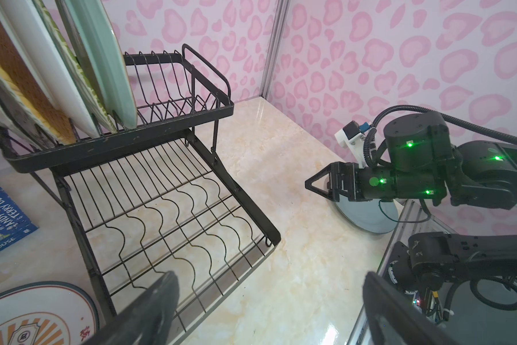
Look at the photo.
how much further does the gripper need to advance to be level with the plate @ (48, 313)
Roughly is fine. Spell it out. Twelve centimetres.
Give me the side offset to the rack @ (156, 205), measured from the fingertips. Roughly is fine. Spell it out. Twenty-five centimetres left.
How much more forward travel do the fingers need to be level with the rack? Roughly is fine. Spell it out. Thirty-one centimetres.
